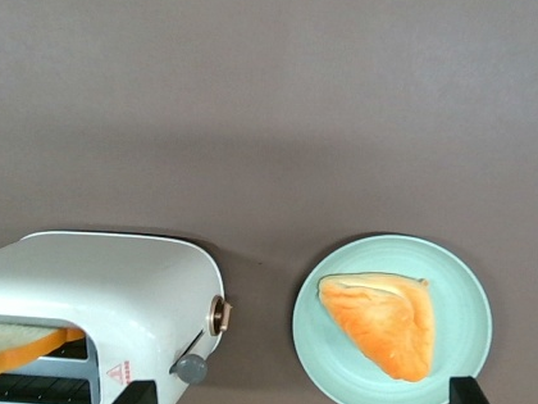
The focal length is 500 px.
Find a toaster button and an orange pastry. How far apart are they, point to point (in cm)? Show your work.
Toaster button: at (192, 368), depth ~ 38.5 cm
Orange pastry: at (382, 321), depth ~ 47.1 cm
Difference in the image plane ~ 15.6 cm
Depth difference = 47.1 - 38.5 = 8.6 cm
Straight-line distance = sqrt(difference in the image plane**2 + depth difference**2) = sqrt(15.6**2 + 8.6**2) = 17.8 cm
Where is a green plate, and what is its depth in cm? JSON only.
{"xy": [463, 322], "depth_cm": 50.6}
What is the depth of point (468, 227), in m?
0.496
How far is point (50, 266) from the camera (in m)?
0.414
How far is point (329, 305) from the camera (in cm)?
48.5
